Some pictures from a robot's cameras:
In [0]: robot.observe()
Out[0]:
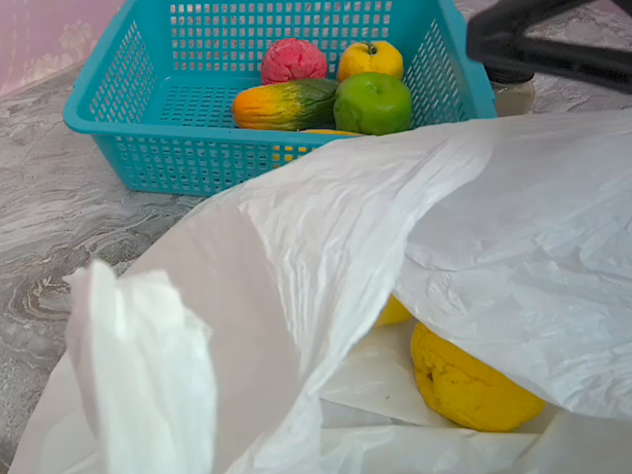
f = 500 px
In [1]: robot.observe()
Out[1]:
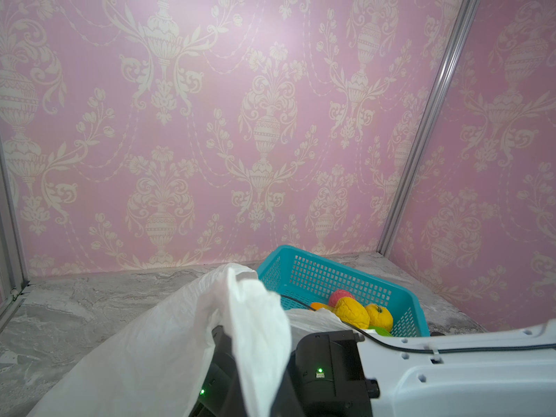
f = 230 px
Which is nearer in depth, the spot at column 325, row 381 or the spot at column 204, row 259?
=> the spot at column 325, row 381
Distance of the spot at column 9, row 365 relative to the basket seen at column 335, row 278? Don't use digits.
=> sixty-six centimetres
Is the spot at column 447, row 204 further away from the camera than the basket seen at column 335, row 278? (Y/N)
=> Y
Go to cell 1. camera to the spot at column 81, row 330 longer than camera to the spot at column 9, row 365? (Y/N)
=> Y
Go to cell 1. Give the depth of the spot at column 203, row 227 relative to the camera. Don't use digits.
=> sixty-nine centimetres
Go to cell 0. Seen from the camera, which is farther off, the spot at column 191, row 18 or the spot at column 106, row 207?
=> the spot at column 191, row 18
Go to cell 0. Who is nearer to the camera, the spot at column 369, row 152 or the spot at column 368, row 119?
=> the spot at column 369, row 152
